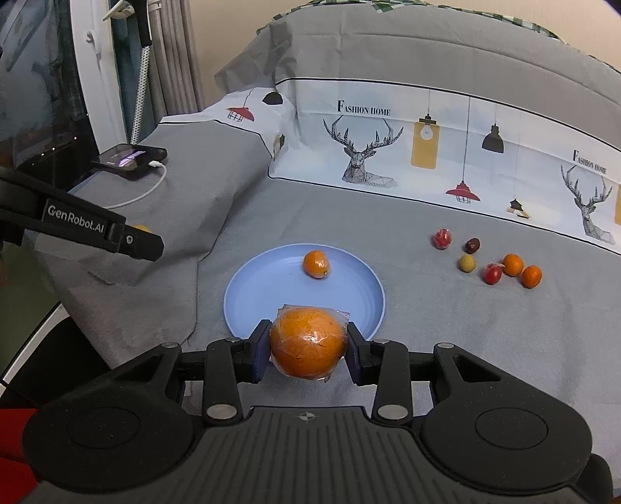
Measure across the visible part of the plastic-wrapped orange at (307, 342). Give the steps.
Real size ≈ 3.3 cm
Endpoints: (303, 379), (312, 307)
Size in pixels = √((312 − 303)² + (379 − 307)²) = 73 px
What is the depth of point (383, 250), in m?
0.456
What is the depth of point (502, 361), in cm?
28.4
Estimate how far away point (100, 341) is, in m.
0.245
